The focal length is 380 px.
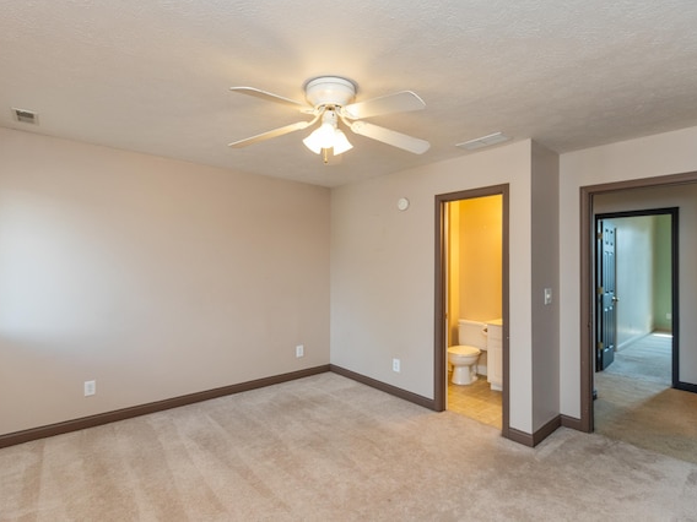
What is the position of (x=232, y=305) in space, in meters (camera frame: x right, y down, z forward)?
(-1.25, 0.48, 4.14)

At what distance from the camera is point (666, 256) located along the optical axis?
727 cm

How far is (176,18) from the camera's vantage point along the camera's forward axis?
155 centimetres

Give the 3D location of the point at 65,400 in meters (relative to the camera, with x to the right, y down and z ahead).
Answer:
(-2.33, 1.15, 3.18)

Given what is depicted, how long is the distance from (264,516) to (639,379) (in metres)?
4.74

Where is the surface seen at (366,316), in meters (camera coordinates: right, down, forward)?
(0.21, 0.65, 4.48)

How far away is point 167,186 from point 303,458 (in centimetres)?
272

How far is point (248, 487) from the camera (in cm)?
244

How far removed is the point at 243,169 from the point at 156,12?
2.59m

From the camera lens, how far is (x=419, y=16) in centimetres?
153

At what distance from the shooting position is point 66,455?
2.82m

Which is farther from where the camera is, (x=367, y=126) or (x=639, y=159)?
(x=639, y=159)

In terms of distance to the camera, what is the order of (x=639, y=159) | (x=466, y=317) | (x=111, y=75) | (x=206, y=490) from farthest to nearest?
(x=466, y=317), (x=639, y=159), (x=206, y=490), (x=111, y=75)

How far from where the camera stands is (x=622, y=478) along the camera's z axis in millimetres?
2521

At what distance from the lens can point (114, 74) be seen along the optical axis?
202cm

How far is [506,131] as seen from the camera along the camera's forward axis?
9.26 feet

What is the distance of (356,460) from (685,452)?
2.45 metres

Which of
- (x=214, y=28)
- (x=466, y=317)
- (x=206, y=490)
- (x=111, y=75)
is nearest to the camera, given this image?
(x=214, y=28)

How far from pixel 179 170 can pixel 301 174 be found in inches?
48.7

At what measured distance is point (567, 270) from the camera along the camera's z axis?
131 inches

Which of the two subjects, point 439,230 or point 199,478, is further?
point 439,230

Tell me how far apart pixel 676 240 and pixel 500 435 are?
3.21m

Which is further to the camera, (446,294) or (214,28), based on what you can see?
(446,294)
